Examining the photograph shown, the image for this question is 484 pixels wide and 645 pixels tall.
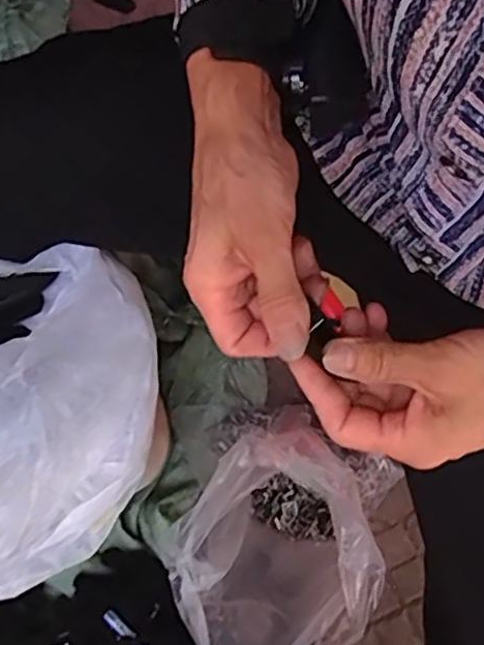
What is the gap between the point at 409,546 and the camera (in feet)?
2.422

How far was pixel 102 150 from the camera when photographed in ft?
1.834

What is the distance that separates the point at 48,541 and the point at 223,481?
12.1 cm

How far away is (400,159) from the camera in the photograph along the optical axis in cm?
30.7

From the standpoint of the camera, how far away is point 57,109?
20.25 inches

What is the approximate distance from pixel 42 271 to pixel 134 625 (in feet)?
1.337

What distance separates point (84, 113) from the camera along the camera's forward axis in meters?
0.528

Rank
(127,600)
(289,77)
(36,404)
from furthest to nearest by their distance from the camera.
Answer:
(127,600) → (36,404) → (289,77)

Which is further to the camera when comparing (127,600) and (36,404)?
(127,600)

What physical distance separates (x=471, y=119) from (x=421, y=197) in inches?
3.23

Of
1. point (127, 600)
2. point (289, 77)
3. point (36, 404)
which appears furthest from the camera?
point (127, 600)

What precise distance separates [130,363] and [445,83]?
0.302 m

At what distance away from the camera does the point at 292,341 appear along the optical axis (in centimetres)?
30.0

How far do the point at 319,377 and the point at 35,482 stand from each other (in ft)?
0.651

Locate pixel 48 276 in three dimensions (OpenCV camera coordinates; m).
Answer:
(-0.144, -0.035, 0.509)

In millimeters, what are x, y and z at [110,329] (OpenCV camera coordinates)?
(-86, 4, 447)

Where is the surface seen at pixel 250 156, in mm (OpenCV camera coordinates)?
(5, -74, 289)

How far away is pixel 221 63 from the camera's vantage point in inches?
11.80

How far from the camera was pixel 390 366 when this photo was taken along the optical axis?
0.285m

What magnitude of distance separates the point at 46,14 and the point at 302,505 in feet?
2.288

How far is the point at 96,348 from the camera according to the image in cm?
44.0

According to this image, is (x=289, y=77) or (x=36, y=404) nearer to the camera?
(x=289, y=77)
